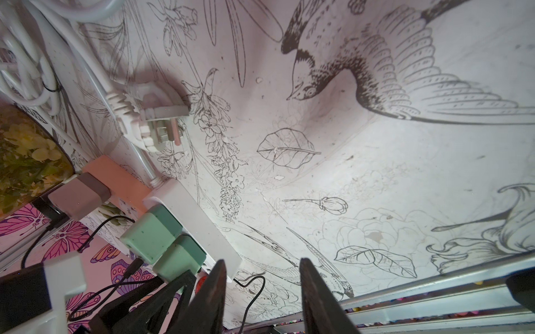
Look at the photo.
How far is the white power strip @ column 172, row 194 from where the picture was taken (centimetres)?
Approx. 21.8 cm
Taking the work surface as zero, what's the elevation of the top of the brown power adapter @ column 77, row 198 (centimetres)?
Approx. 7.4 cm
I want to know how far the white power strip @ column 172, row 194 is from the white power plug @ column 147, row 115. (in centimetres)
Approx. 10.6 cm
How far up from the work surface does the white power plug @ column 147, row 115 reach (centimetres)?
Approx. 3.3 cm
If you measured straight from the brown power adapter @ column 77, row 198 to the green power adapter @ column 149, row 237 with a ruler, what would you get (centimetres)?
Approx. 13.0 cm
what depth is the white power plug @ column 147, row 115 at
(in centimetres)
Approx. 13.8 cm
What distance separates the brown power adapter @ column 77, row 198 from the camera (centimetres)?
Approx. 23.6 cm
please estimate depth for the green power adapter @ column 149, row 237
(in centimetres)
Approx. 19.1 cm
